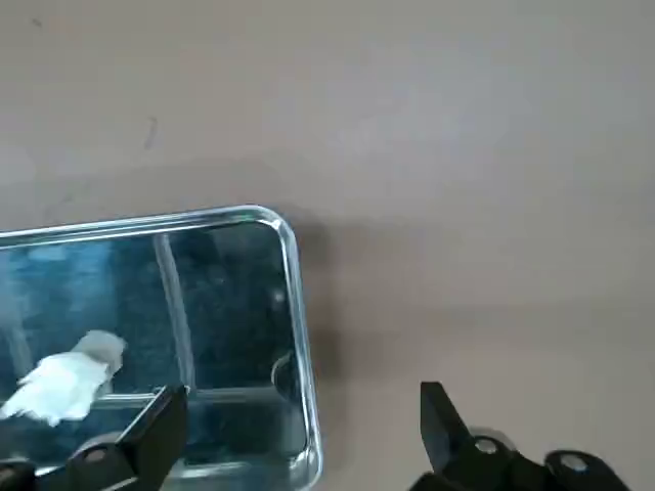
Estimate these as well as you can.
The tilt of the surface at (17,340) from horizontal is 3 degrees.
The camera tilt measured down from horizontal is 82 degrees.
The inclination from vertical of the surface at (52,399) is 86 degrees.
